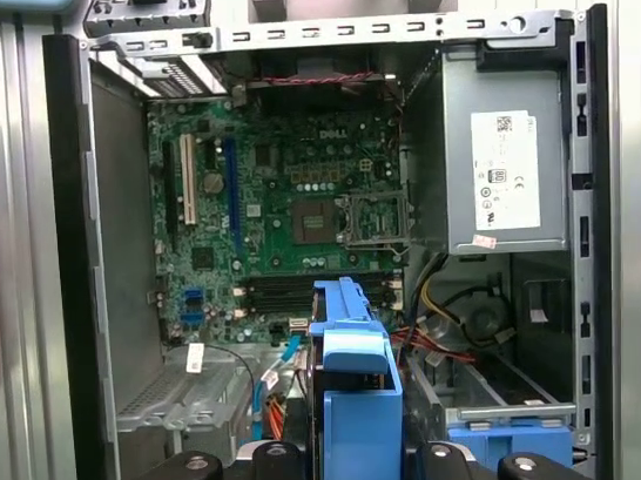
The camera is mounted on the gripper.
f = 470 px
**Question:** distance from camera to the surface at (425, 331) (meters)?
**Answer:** Somewhere near 0.461 meters.

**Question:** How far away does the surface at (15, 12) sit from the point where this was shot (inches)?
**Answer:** The depth is 18.3 inches.

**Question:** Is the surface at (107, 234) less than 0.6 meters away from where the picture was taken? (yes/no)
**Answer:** yes

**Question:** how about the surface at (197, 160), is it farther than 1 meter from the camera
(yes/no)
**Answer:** no

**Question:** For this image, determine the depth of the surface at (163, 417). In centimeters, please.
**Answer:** Around 33.5 centimeters.

